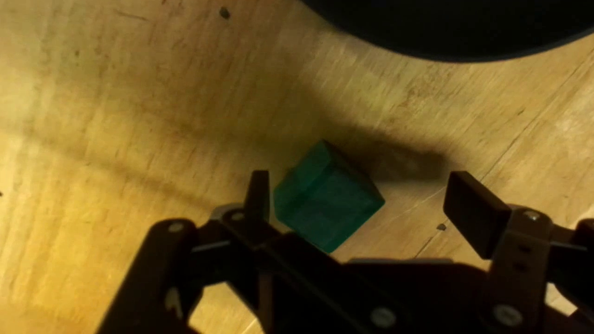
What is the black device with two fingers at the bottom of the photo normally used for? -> It is a gripper, normally used for grasping and moving objects.
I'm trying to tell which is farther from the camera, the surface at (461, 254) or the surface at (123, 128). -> Ranking the surface at (461, 254) and the surface at (123, 128) by depth, the farther comes out as the surface at (461, 254).
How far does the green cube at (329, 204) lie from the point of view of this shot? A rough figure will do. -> From the lens, the green cube at (329, 204) is about 147 millimetres away.
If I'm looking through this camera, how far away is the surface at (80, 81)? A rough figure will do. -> The range from the camera to the surface at (80, 81) is 151 millimetres.
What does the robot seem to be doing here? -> It seems to be reaching down to pick up a green block.
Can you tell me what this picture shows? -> A black gripper is positioned around a green block on a wooden surface, with part of a dark, round-edged object at the top.
